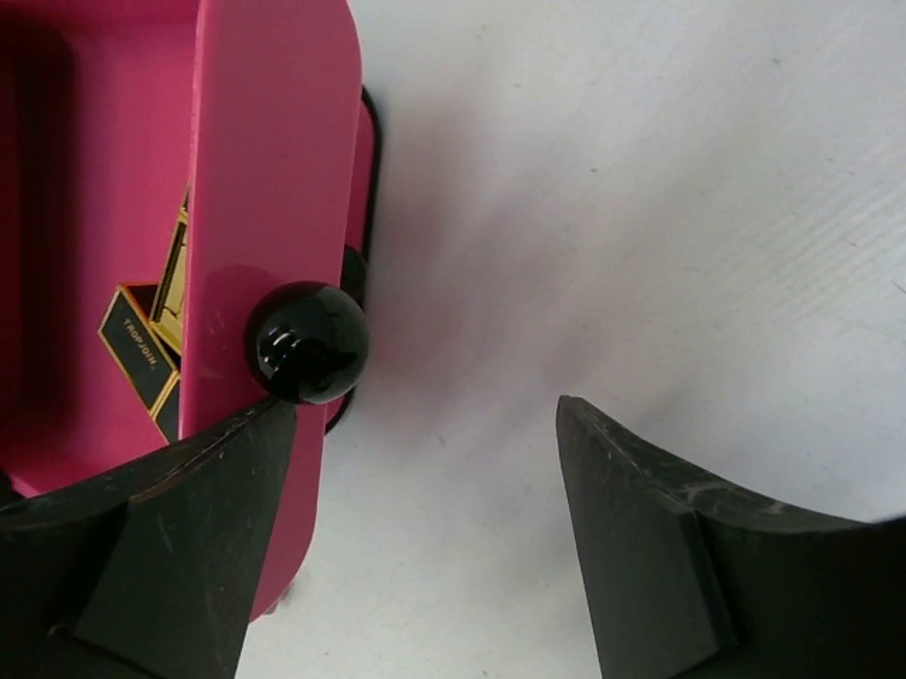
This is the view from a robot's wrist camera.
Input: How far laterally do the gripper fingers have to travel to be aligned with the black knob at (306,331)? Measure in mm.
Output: Left by 27 mm
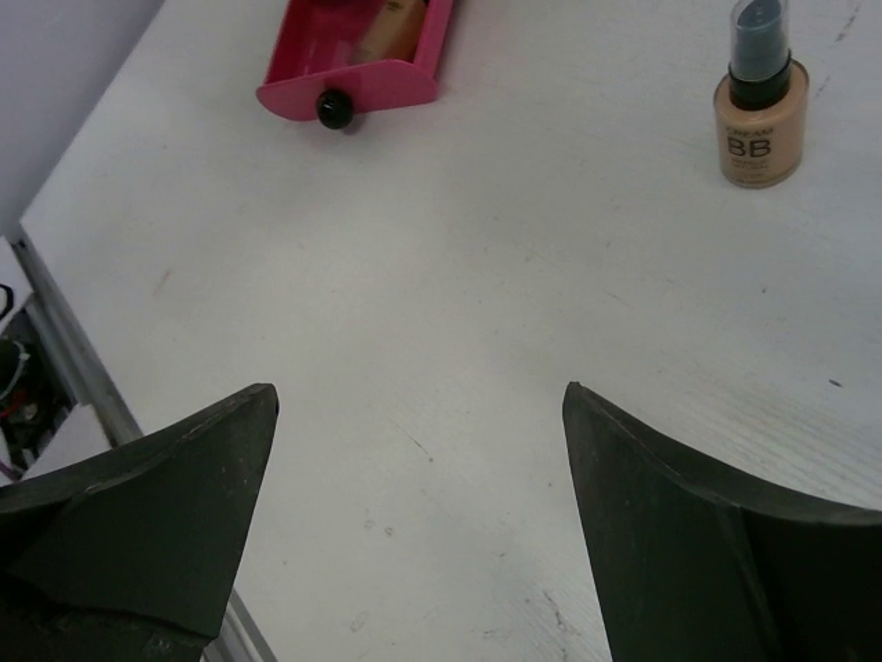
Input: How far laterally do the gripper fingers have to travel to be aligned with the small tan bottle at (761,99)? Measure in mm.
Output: Right by 140 mm
